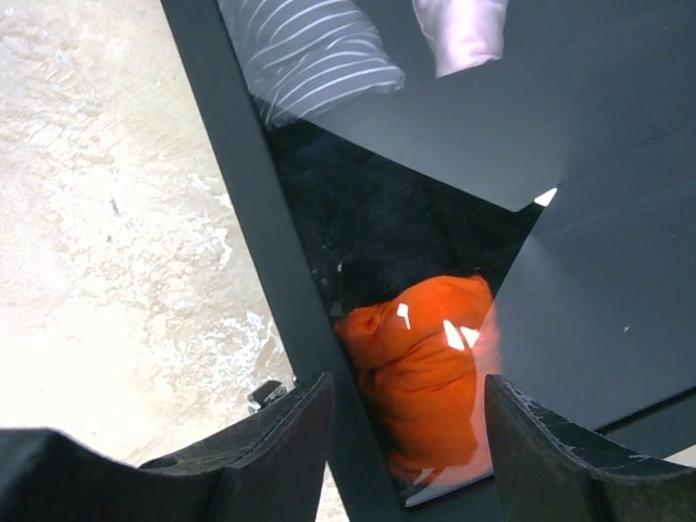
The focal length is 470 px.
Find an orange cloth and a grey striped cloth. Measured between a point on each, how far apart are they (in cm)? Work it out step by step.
Orange cloth: at (421, 339), depth ≈ 19.9 cm
Grey striped cloth: at (312, 57), depth ≈ 20.7 cm
Difference across the image ≈ 13.2 cm
Depth difference = 20.7 - 19.9 = 0.8 cm
Distance = sqrt(difference across the image^2 + depth difference^2) = sqrt(13.2^2 + 0.8^2) = 13.2 cm
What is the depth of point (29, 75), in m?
0.243
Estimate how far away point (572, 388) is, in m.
0.205
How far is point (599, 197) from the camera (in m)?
0.223
